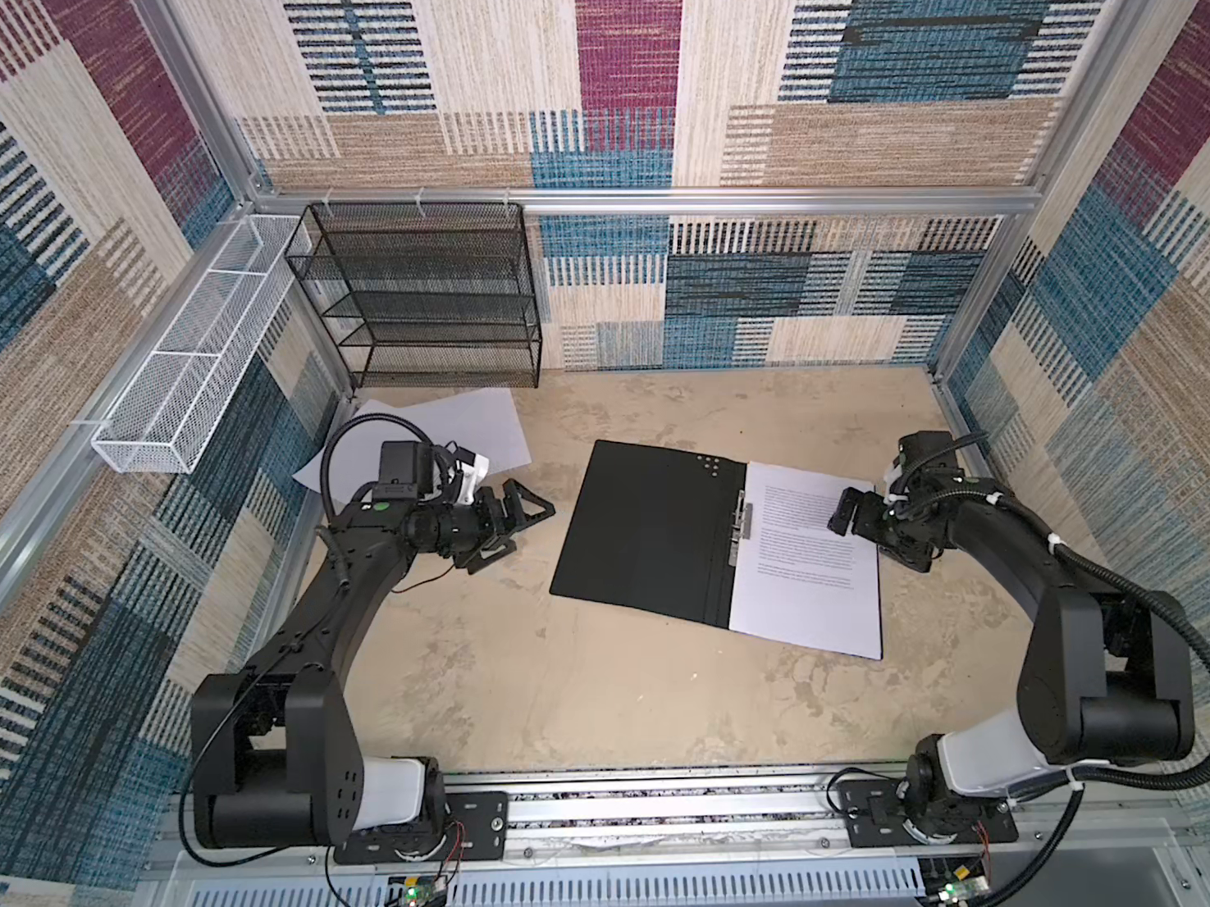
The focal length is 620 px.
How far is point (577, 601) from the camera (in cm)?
91.8
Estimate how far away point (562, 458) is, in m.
1.11
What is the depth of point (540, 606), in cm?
93.3
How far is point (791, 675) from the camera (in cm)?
86.6
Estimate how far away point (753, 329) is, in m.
1.21
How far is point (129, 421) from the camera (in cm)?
68.1
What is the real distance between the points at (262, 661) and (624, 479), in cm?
68.9
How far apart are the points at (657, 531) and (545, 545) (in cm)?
18.2
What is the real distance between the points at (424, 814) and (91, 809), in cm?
36.0
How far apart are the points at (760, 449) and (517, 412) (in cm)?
45.4
